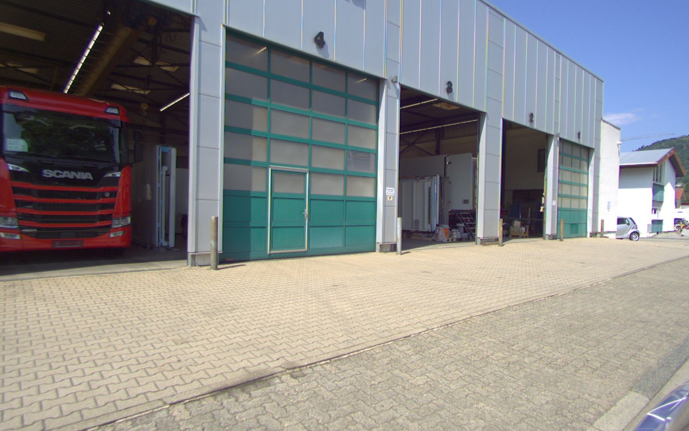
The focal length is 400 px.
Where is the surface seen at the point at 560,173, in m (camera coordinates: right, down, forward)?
(10.32, -1.95, 19.28)

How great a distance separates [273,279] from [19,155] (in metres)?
5.27

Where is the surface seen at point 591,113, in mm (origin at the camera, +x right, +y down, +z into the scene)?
(13104, -5202, 21393)

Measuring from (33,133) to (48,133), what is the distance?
0.29 meters

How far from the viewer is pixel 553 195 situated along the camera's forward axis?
18.6m

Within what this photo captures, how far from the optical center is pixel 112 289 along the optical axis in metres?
5.80

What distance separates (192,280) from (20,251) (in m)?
3.91

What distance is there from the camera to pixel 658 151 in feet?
105

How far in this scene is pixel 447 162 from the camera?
18563 millimetres

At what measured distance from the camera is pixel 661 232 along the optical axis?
3168 centimetres

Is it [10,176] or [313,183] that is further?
[313,183]

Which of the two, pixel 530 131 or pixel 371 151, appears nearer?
pixel 371 151

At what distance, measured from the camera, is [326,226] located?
10.2 m

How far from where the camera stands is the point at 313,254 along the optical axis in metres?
9.96

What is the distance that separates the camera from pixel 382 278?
7.50 m

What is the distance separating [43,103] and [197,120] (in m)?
2.95

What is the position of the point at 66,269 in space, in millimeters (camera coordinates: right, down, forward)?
(-4976, 936, 7087)

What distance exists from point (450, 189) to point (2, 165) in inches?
622

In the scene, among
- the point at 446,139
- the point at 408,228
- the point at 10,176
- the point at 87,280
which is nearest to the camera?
the point at 87,280

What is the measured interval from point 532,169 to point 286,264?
2200cm

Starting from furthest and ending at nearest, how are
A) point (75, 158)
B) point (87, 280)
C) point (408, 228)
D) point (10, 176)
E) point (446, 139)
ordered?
point (446, 139) → point (408, 228) → point (75, 158) → point (10, 176) → point (87, 280)

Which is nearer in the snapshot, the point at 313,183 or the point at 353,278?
the point at 353,278

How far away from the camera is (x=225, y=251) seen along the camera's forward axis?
8.47 metres
